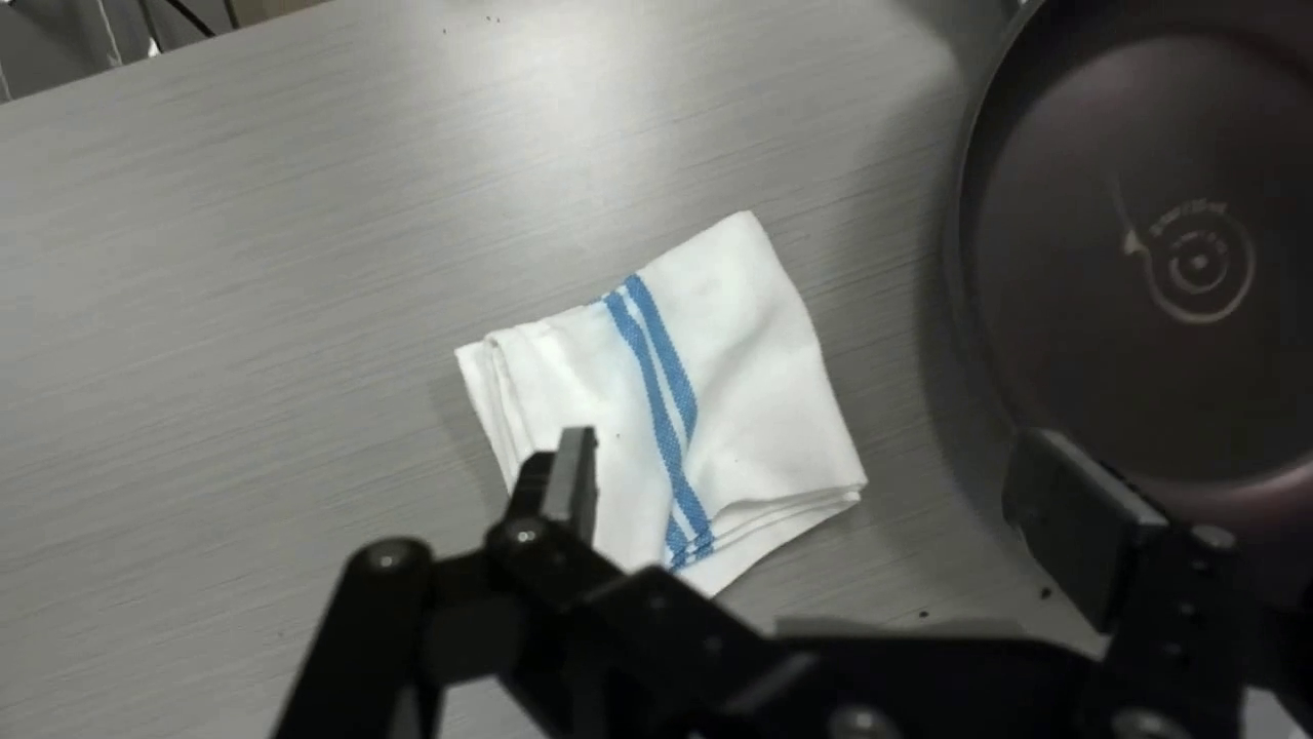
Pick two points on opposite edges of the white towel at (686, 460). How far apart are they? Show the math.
Physical size: about 15.4 cm
Endpoints: (606, 295), (741, 573)
Size in the image = sqrt((741 - 606)^2 + (573 - 295)^2) = 309 px
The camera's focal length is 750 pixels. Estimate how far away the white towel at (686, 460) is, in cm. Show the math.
Distance from the camera = focal length * physical size / size in the image = 750 * 15.4 / 309 = 37.4 cm
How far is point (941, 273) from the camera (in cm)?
39.1
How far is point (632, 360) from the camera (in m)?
0.377
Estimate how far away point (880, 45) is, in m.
0.393
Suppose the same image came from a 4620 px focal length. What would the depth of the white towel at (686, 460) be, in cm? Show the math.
Distance from the camera = focal length * physical size / size in the image = 4620 * 15.4 / 309 = 230.3 cm
